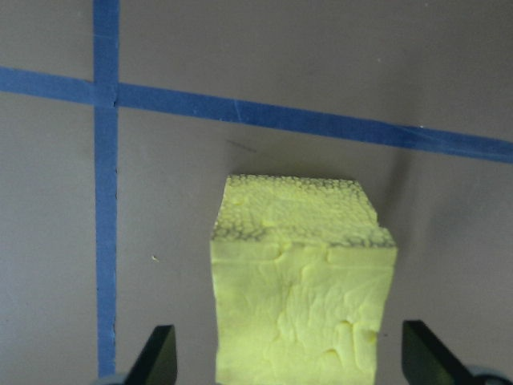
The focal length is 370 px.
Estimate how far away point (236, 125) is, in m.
0.161
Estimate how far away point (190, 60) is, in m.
0.151
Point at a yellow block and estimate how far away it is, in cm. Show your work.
Pixel: (304, 281)
Edges: (212, 279), (392, 279)
Size in pixels = 392 - 212 = 180 px
Actual size ≈ 5.8 cm
Distance = focal length * actual size / size in pixels = 370 * 5.8 / 180 = 11.9 cm
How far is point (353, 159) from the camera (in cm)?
16.6
